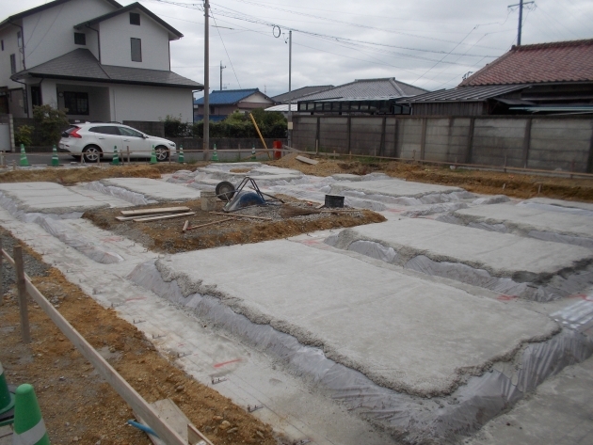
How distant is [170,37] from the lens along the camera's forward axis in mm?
28281

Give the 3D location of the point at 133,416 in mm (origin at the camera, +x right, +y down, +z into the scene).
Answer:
(-1038, 1233, 3076)

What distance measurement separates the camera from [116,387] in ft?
9.09

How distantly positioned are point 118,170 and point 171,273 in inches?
407

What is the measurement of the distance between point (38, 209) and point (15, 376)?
633 centimetres

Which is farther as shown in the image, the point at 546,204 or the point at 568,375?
the point at 546,204

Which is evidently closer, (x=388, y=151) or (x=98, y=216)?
(x=98, y=216)

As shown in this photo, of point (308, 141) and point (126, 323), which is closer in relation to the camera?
point (126, 323)

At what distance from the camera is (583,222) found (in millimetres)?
8648

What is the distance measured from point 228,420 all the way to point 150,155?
16505 millimetres

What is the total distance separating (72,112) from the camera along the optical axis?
1001 inches

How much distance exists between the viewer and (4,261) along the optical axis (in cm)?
611

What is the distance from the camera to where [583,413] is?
340cm

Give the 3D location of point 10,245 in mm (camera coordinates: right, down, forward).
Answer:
(-4219, 334, 7145)

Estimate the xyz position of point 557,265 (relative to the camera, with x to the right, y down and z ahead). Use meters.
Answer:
(3.23, 0.54, 5.98)

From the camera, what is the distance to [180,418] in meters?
3.11

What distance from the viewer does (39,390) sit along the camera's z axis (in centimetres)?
335

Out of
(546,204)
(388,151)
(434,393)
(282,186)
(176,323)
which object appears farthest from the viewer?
(388,151)

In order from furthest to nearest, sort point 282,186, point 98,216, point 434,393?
point 282,186 → point 98,216 → point 434,393

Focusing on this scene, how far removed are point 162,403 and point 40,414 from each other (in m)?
0.86

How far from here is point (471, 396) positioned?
10.7 ft

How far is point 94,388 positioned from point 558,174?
13566 millimetres

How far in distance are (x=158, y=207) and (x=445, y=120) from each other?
10969 mm
